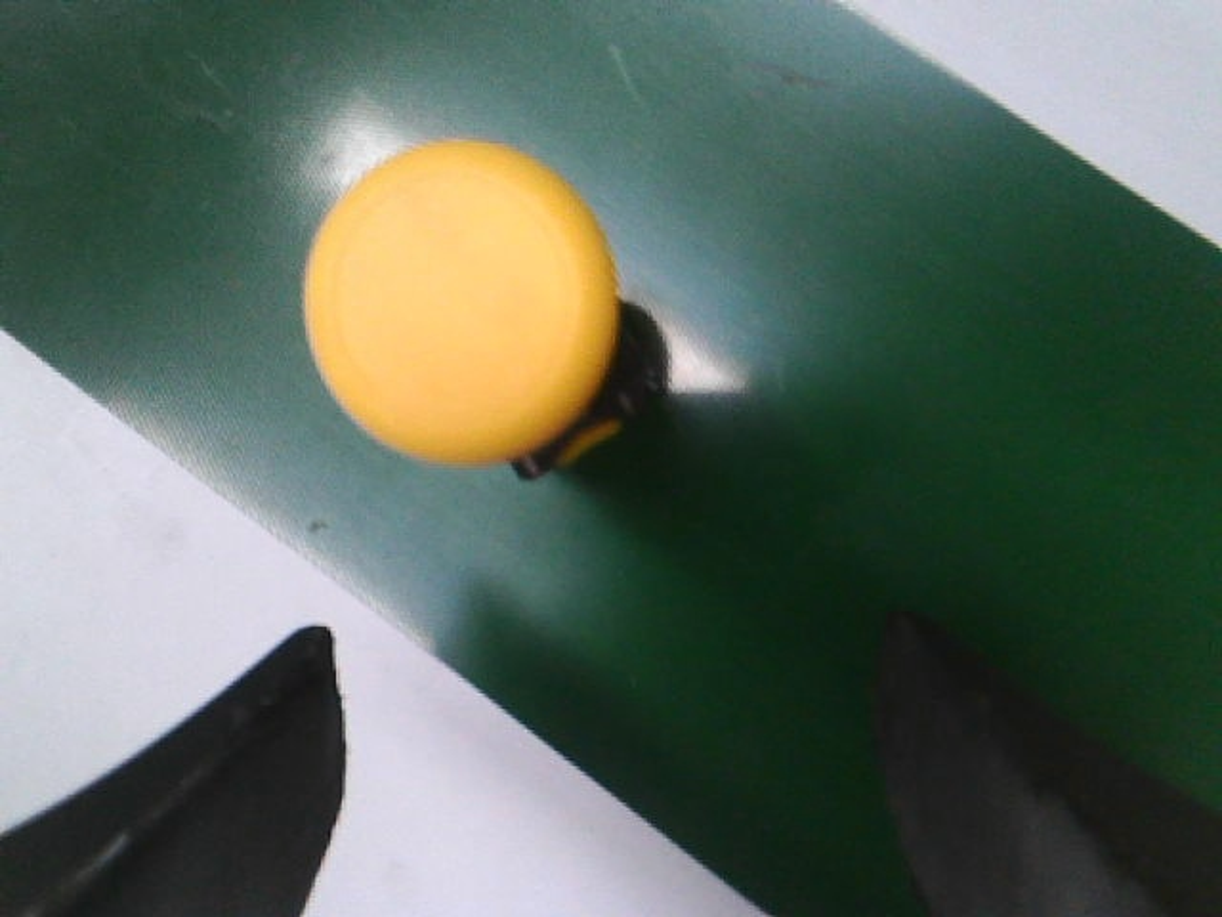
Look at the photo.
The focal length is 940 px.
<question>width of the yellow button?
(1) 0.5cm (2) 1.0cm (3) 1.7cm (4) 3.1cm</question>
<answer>(4) 3.1cm</answer>
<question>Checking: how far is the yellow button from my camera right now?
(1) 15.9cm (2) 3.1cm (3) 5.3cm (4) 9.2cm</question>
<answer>(4) 9.2cm</answer>
